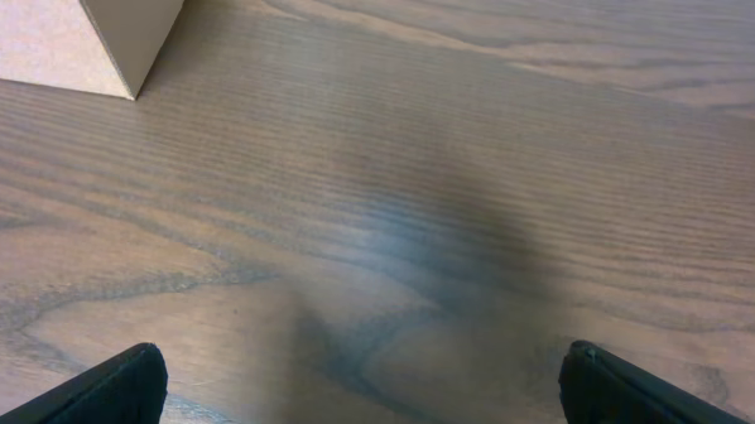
<question>Relative to the gripper, is the box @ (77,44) on the left? Answer yes or no.</question>
<answer>Yes.</answer>
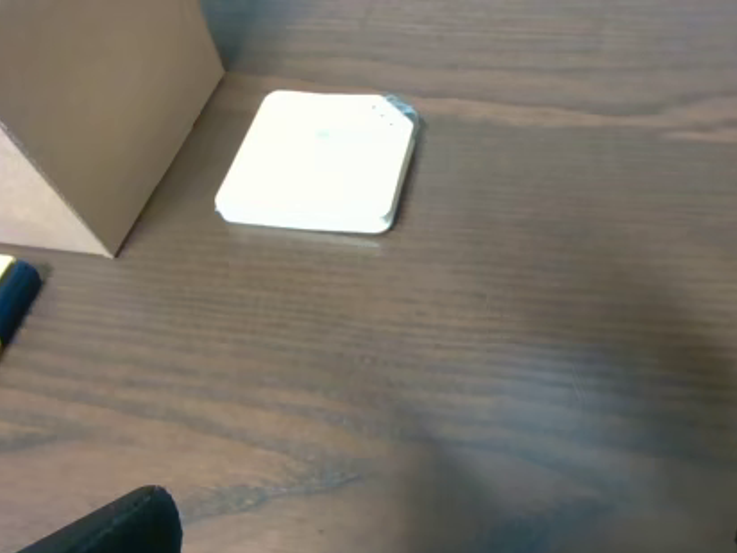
<question>Relative to the gripper, is the box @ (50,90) on the left? Answer yes or no.</question>
<answer>Yes.</answer>
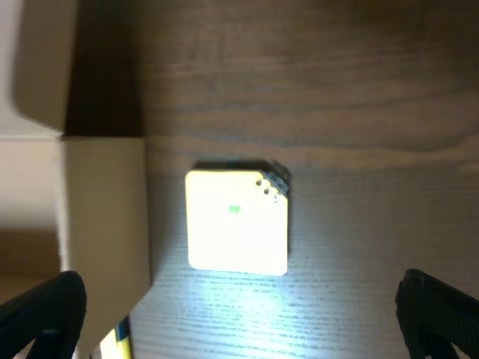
<question>Relative to the gripper, is the box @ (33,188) on the left? Answer yes or no.</question>
<answer>Yes.</answer>
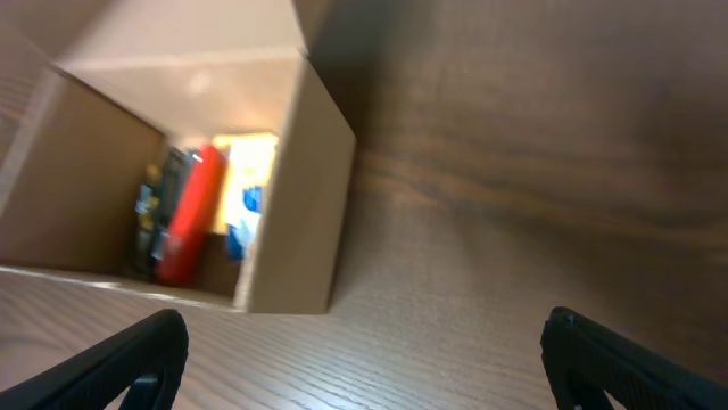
<question>Relative to the gripper, is the box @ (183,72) on the left? Answer yes or no.</question>
<answer>Yes.</answer>
